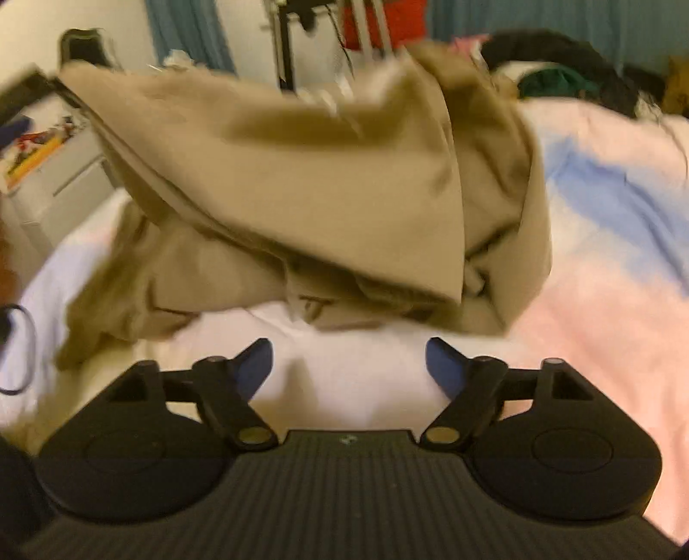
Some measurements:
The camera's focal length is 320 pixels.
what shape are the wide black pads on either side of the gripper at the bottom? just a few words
rounded, roughly oval

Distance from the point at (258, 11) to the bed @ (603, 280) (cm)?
186.1

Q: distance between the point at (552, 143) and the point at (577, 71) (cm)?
80.7

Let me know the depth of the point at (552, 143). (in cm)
31.1

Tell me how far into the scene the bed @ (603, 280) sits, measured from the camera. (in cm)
18.9

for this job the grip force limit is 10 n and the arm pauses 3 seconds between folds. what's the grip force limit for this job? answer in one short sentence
the grip force limit is 10 n.

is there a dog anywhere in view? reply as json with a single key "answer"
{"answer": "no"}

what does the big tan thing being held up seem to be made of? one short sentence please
it seems to be made of woven fabric.

